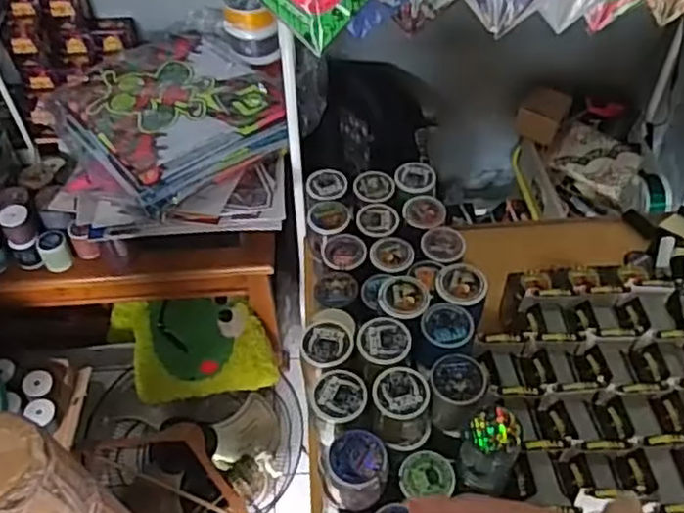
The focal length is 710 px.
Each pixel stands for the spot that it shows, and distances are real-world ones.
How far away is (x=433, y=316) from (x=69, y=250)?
945 mm

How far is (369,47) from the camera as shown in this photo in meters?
1.72

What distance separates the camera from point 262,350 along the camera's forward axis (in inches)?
62.55

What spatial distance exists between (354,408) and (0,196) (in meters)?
1.08

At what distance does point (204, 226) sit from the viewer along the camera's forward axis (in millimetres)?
1324

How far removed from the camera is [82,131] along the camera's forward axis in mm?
1419

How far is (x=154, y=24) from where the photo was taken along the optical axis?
5.234ft

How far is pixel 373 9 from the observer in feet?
3.91

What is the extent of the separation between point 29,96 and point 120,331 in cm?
54.9

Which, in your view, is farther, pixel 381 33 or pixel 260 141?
pixel 381 33

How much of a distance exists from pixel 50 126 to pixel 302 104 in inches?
22.00

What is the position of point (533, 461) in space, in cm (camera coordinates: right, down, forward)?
(20.3, 21.7, 75.3)

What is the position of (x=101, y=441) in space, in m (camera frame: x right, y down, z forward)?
(-0.546, 0.419, 1.622)

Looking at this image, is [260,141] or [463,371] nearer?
[463,371]

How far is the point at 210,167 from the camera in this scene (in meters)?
1.37

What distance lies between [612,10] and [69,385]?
4.084ft

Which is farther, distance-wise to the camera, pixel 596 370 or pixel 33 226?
pixel 33 226

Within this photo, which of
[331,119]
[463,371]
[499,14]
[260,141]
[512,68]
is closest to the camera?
[463,371]

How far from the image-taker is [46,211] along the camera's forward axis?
142.1 cm

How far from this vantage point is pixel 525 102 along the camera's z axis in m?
1.80

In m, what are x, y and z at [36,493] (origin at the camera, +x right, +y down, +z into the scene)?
(-0.325, 0.253, 0.762)

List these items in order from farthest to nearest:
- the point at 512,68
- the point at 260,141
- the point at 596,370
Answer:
1. the point at 512,68
2. the point at 260,141
3. the point at 596,370

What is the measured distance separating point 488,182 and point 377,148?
546mm
